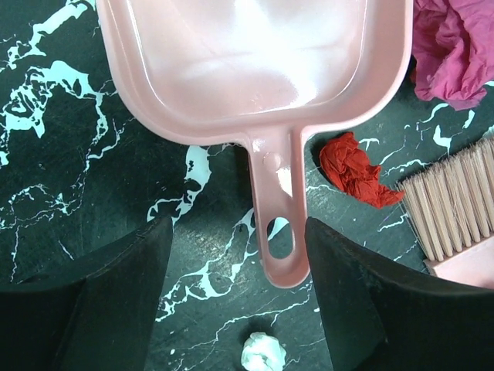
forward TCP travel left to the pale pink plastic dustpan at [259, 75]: 7.2 cm
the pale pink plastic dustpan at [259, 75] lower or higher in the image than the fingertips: Higher
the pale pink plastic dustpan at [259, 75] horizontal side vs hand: Right
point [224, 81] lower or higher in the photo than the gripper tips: Higher
